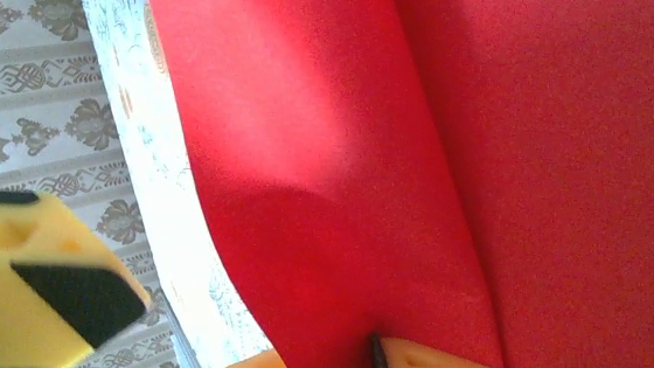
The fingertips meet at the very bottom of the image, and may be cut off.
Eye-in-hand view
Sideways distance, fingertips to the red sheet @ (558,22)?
right by 2.3 cm
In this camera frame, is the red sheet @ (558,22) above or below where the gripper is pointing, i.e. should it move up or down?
up
